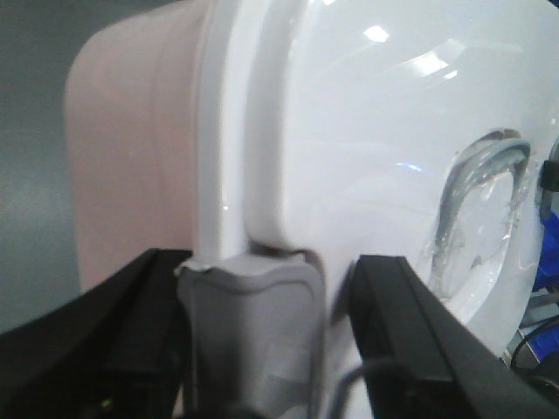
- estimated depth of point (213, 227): 89 millimetres.
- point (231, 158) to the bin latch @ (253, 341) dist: 37 millimetres.
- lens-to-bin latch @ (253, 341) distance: 86 millimetres.
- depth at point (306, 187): 95 millimetres.
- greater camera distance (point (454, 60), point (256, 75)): Point (454, 60).
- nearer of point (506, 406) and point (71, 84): Point (506, 406).
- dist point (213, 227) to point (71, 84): 85 millimetres.
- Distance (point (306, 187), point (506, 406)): 52 millimetres.
